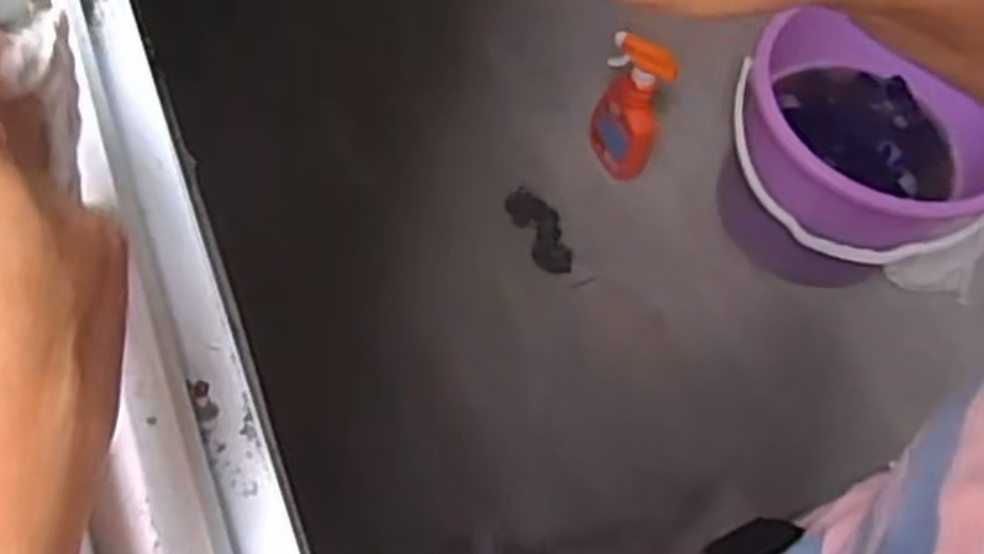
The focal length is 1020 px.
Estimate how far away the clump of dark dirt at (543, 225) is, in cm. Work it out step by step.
Opposite edges: (518, 187), (568, 276)
Real size ~ 14.1 cm
Size in the image = sqrt((568 - 518)**2 + (276 - 187)**2) = 102 px
Distance = focal length * real size / size in the image = 1020 * 14.1 / 102 = 141.0 cm
